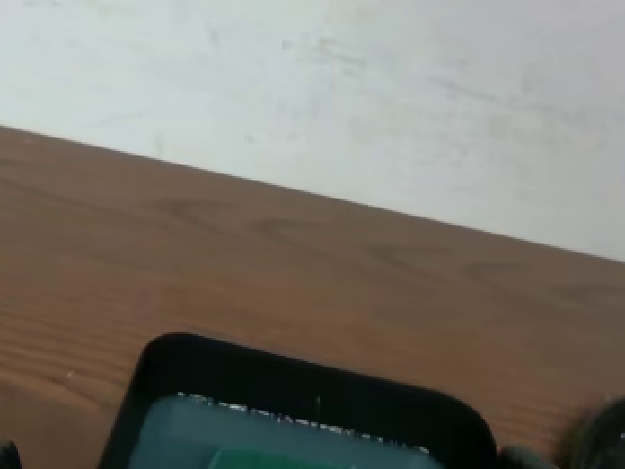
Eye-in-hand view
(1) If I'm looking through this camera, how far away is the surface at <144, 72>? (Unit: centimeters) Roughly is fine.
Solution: 53 cm
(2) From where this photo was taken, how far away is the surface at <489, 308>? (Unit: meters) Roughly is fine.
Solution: 0.51 m
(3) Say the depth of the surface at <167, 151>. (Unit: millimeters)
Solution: 570 mm
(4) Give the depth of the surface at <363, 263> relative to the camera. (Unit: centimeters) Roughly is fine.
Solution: 51 cm
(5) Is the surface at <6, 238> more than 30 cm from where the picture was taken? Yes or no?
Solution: yes
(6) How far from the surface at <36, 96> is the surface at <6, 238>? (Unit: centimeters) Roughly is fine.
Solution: 19 cm
